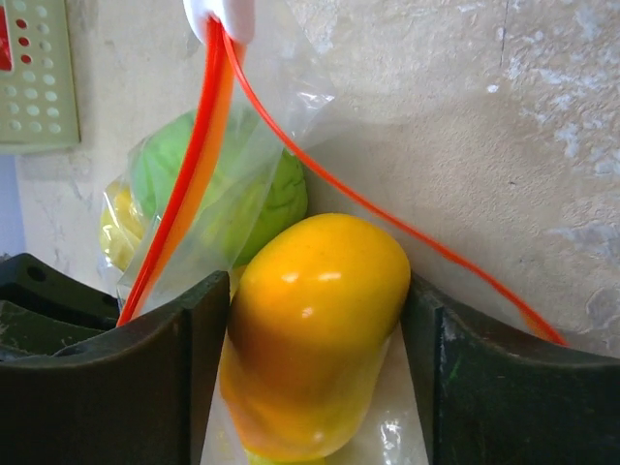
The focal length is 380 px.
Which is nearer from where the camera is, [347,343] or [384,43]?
[347,343]

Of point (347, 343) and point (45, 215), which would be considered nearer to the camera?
point (347, 343)

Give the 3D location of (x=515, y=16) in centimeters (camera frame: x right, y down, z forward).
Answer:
(6.1, -6.7, 11.5)

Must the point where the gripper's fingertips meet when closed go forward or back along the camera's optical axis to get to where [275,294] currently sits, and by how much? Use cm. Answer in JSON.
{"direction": "back", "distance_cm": 3.2}

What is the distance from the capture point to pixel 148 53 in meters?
0.267

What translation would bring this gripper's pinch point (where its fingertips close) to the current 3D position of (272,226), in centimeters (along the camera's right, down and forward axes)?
(-1.6, -2.0, 0.1)

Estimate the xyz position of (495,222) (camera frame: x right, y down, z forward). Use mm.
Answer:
(60, -5, 127)

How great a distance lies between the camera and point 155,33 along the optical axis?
0.843ft

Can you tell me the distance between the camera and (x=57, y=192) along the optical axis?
0.461m

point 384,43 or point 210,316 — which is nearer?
point 210,316

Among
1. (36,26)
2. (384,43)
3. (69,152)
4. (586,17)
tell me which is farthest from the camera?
(69,152)

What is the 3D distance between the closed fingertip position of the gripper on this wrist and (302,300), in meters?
0.036

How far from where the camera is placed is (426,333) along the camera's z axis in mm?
104

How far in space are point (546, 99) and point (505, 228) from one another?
4.1cm

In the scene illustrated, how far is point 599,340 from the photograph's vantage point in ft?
0.365

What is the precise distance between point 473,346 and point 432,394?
1.12 inches

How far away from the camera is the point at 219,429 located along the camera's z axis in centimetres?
27.1

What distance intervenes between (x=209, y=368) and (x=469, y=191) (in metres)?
0.103

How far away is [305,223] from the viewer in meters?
0.133

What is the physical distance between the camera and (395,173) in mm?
149

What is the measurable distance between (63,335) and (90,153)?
282 millimetres

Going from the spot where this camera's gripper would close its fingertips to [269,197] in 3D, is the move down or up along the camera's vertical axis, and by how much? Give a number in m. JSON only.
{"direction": "up", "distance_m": 0.031}

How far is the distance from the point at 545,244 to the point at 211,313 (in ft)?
0.347

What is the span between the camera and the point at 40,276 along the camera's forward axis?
156 millimetres

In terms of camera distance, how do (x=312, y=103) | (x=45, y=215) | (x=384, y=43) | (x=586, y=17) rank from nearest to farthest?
1. (x=586, y=17)
2. (x=384, y=43)
3. (x=312, y=103)
4. (x=45, y=215)

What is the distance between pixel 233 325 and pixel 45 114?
1.141ft

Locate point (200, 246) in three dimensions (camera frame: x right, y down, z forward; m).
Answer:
(-0.043, 0.003, 0.139)
